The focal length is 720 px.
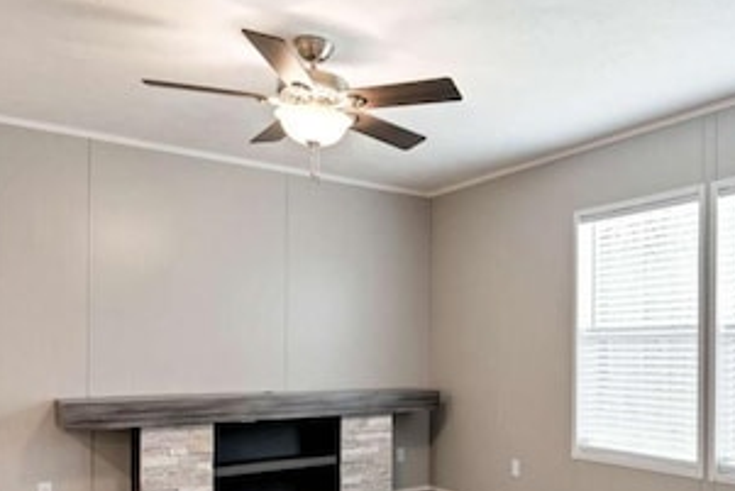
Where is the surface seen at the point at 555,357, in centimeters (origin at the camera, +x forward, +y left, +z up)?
(483, -132, -78)

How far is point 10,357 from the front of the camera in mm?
4770

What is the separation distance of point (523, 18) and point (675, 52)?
78cm

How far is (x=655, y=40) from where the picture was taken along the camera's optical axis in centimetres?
317

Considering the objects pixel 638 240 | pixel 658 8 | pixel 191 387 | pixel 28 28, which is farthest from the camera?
pixel 191 387

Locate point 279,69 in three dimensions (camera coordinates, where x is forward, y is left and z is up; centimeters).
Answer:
(297, 31, 65)

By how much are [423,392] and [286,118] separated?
3084mm

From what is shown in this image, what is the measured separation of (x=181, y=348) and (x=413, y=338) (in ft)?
6.25

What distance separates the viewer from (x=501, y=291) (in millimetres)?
5417

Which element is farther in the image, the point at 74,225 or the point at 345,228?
the point at 345,228

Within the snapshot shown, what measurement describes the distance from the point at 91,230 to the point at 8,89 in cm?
103

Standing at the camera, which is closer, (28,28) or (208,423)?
(28,28)

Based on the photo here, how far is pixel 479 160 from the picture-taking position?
5249mm

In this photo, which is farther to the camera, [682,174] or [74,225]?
[74,225]

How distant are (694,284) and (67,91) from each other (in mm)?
3594

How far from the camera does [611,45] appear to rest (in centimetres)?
325

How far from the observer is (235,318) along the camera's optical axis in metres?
5.47

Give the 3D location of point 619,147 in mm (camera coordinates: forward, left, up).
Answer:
(4511, -1614, 621)

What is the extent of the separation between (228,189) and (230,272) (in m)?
0.60

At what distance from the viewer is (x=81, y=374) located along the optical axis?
4.93 metres

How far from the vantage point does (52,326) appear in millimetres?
4901

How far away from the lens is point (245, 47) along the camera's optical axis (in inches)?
140

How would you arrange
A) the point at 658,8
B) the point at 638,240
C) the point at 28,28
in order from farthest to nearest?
the point at 638,240 > the point at 28,28 > the point at 658,8
